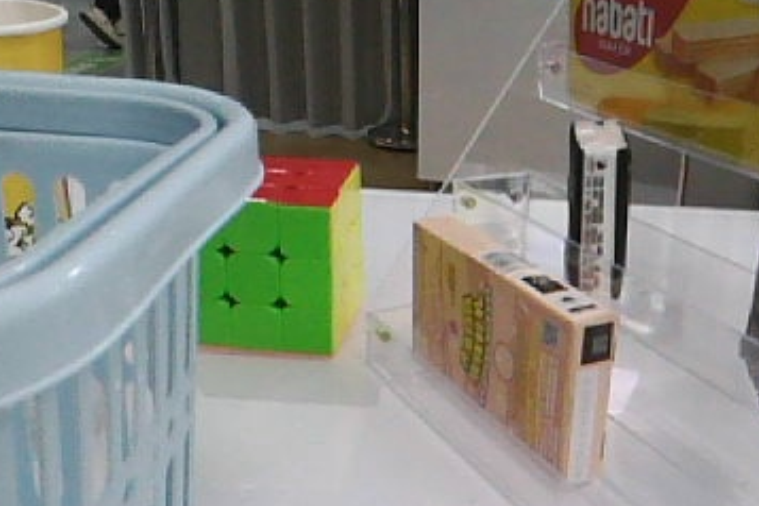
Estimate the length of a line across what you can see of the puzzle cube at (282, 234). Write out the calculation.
Actual span ~ 11.7 cm
Endpoints: (282, 158), (282, 351)
Apparent span = 351 - 158 = 193 px
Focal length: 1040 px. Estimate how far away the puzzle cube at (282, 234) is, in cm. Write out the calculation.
Depth = focal length * actual span / apparent span = 1040 * 11.7 / 193 = 63.0 cm
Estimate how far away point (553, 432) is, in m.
0.481
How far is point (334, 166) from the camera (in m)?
0.631
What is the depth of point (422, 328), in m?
0.582
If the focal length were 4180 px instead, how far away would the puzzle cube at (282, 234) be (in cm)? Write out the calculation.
Depth = focal length * actual span / apparent span = 4180 * 11.7 / 193 = 253.4 cm
